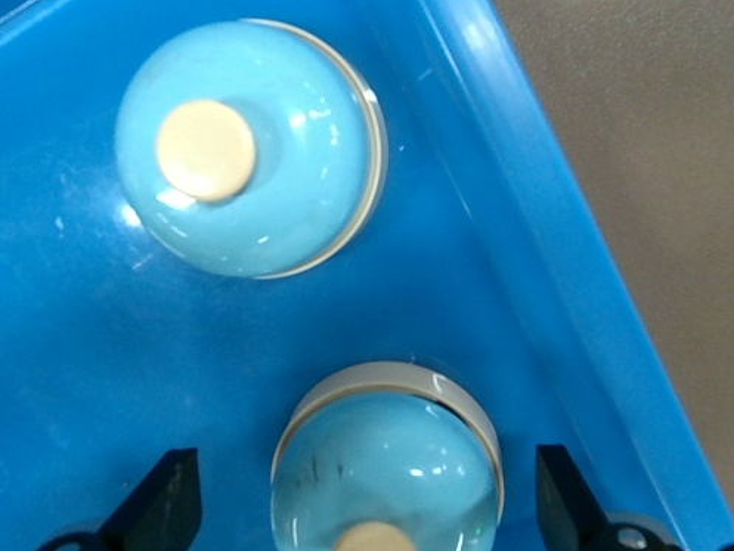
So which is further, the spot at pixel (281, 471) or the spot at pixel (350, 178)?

The spot at pixel (281, 471).

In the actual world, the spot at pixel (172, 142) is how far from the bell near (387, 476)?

About 8.6 cm.

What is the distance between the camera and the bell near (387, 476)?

About 13.3 cm.

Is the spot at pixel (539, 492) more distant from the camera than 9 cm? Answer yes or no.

Yes.

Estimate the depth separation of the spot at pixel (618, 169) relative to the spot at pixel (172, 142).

About 3.1 cm.

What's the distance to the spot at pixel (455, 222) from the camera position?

About 15.1 cm.

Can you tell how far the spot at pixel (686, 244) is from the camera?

About 14.6 cm.

